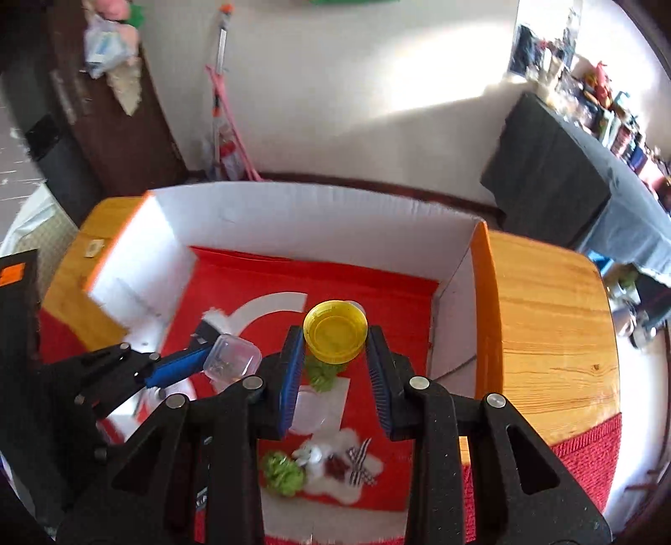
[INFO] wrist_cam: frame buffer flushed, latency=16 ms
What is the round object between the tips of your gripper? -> A yellow cap or lid
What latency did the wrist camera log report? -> The log reported a latency of 16 ms.
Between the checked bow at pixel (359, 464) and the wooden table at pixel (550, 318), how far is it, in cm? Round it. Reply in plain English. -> My estimate is 26 centimetres.
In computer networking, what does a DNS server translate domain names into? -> IP addresses
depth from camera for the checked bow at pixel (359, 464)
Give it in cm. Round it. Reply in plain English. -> I'd say 14 centimetres.
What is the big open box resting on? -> The open box is on a wooden table.
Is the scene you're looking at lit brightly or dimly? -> Brightly
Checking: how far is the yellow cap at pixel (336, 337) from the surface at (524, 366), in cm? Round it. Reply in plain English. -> Approximately 22 centimetres.
